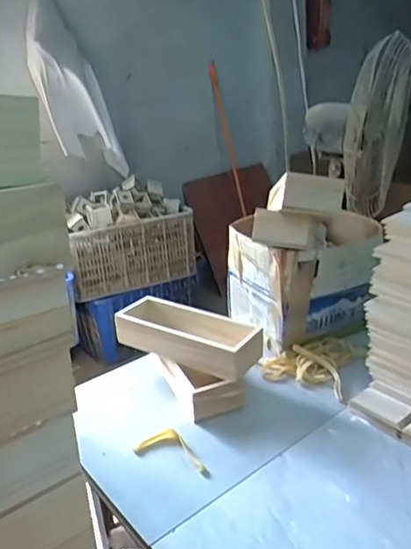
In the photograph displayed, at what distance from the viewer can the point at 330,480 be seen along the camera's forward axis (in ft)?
2.42

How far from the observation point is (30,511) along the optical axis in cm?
40.2

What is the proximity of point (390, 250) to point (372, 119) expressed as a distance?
83.9cm

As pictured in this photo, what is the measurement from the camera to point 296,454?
0.79 m

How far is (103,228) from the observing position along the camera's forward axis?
2.09 metres

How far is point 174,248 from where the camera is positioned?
7.407ft

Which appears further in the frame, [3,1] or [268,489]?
[3,1]

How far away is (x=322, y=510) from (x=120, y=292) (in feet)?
5.33

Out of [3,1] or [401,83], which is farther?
[3,1]

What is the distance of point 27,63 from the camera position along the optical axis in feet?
7.24

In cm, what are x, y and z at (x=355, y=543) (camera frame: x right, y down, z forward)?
(19.1, 34.2, 64.3)

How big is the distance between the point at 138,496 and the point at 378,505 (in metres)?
0.33

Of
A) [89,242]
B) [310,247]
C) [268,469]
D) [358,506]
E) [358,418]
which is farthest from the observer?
[89,242]

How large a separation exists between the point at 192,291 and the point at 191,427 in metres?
1.62

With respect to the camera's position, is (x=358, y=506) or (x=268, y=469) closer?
(x=358, y=506)

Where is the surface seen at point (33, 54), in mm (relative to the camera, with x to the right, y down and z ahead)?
(-757, -967, 2196)

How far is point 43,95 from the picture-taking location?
2.28 m

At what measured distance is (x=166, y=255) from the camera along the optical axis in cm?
224.1

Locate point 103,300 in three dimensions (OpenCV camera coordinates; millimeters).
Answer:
(-449, 116, 2199)

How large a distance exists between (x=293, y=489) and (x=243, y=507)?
7.8 centimetres

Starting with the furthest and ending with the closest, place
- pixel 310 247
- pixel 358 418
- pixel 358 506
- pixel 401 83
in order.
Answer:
pixel 401 83, pixel 310 247, pixel 358 418, pixel 358 506

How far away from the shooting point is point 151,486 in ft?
2.41
